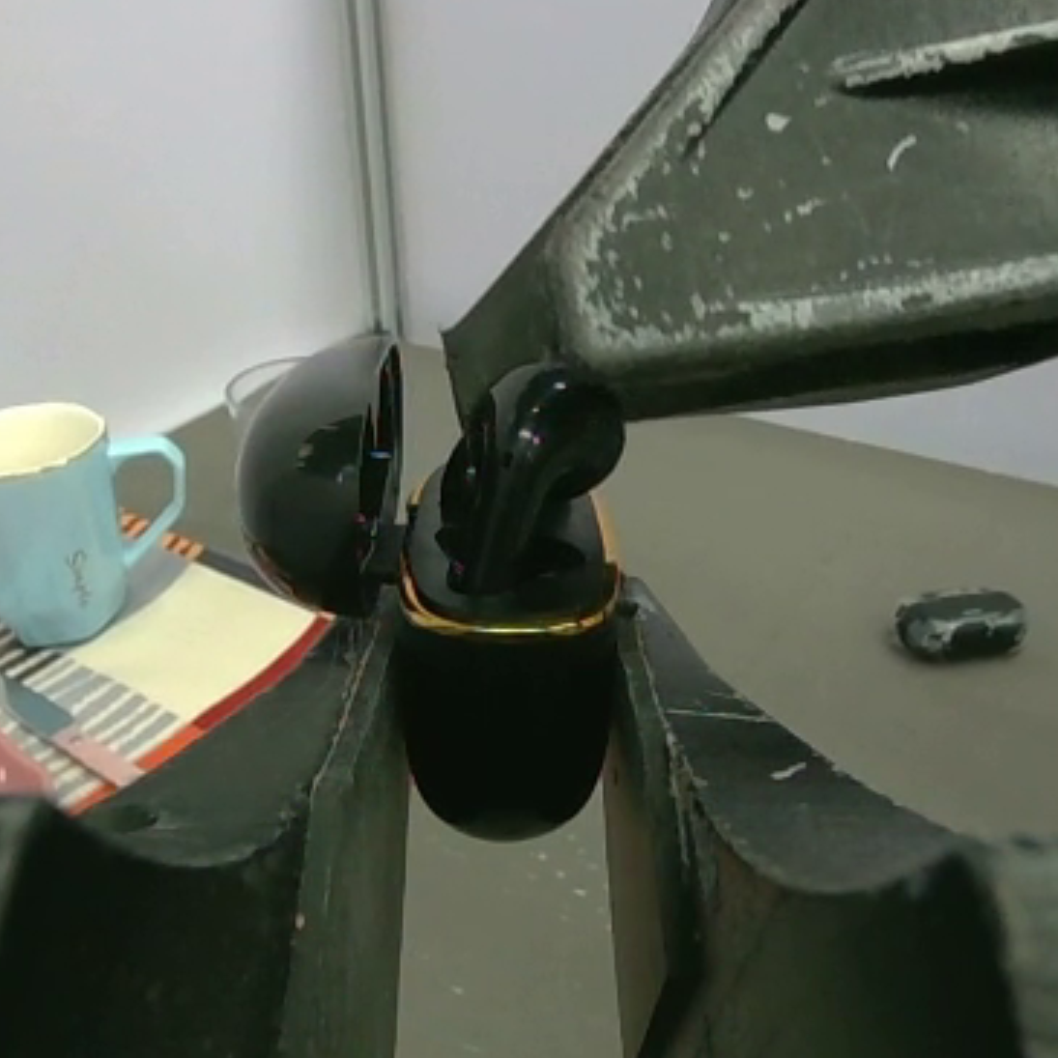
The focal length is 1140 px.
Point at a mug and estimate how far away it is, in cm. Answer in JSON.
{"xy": [27, 473], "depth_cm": 53.7}
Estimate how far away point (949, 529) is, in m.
0.679
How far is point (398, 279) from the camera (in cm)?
104.2
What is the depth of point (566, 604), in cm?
11.5
